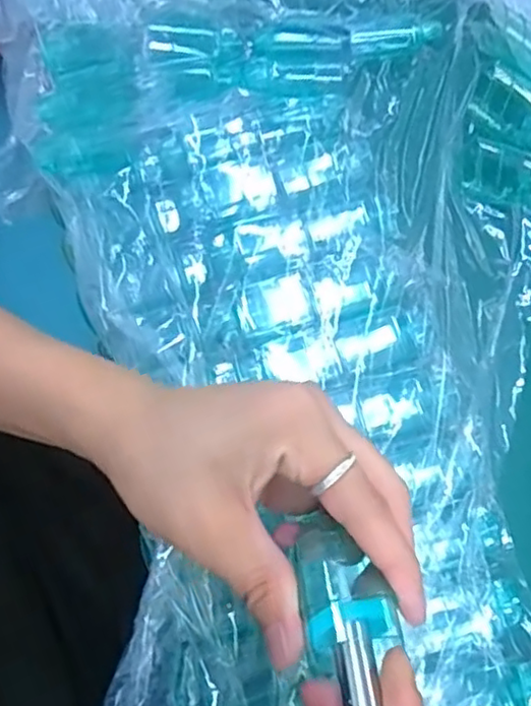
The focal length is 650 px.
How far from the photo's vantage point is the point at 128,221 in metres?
0.389

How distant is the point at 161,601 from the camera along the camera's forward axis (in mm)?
332

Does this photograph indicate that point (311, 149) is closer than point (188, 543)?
No

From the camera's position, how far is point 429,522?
0.337 meters

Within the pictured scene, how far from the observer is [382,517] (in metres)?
0.228

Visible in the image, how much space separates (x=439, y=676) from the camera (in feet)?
1.042

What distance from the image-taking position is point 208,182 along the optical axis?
413 mm

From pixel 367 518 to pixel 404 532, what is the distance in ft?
0.067

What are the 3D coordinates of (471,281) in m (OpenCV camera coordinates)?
(0.125, -0.042, 0.383)

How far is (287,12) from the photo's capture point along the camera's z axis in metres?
0.445

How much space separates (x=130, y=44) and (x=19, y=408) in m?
0.276

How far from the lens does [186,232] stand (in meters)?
0.412

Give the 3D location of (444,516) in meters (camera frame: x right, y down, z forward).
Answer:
(0.098, 0.089, 0.339)

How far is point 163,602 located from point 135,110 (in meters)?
0.288

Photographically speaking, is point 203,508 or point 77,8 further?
point 77,8

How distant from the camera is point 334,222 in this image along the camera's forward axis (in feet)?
1.305

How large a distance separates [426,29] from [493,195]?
0.400ft

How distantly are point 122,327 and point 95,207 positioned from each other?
0.237ft

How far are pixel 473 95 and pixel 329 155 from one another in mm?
100

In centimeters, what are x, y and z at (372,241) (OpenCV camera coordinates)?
(6.5, -6.6, 38.8)

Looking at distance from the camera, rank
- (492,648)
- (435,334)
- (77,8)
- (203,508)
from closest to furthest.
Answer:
(203,508)
(492,648)
(435,334)
(77,8)

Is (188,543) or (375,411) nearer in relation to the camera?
(188,543)

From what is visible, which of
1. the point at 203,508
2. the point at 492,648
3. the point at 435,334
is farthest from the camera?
the point at 435,334
